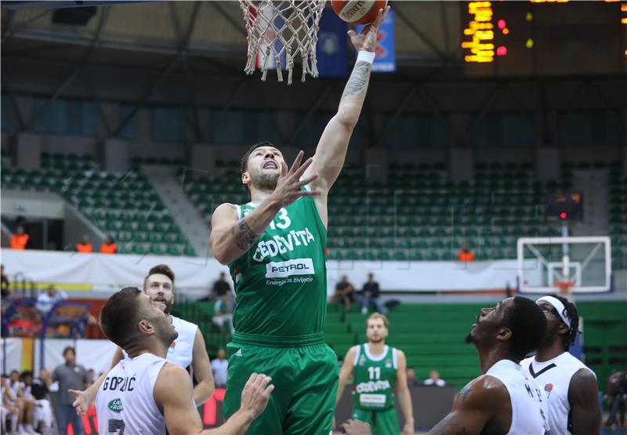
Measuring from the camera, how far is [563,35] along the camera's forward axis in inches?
841

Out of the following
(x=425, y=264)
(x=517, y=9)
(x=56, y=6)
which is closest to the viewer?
(x=56, y=6)

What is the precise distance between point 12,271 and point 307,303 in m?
16.3

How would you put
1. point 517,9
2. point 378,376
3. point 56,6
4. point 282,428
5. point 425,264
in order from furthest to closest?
1. point 425,264
2. point 517,9
3. point 378,376
4. point 56,6
5. point 282,428

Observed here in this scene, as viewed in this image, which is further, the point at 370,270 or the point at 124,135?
the point at 124,135

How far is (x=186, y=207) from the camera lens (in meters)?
27.7

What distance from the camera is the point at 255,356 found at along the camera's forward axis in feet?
16.0

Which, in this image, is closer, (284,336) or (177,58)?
(284,336)

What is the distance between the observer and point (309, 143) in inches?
1200

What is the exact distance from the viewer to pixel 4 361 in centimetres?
1731

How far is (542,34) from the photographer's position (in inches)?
829

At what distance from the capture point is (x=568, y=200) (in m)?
15.0

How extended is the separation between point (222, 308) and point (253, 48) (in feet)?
51.3

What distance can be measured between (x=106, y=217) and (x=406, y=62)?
1061cm

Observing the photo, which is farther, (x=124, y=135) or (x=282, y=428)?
(x=124, y=135)

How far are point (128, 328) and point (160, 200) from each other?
23554mm

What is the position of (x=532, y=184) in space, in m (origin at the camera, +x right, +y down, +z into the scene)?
(6.73, -1.01, 28.41)

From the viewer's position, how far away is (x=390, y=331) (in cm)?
2197

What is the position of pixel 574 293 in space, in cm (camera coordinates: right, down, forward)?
(556, 162, 1972)

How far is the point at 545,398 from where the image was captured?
5.09 metres

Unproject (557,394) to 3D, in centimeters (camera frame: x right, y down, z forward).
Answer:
(137, 100, 520)

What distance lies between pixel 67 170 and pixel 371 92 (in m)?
10.2

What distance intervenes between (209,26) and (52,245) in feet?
26.9
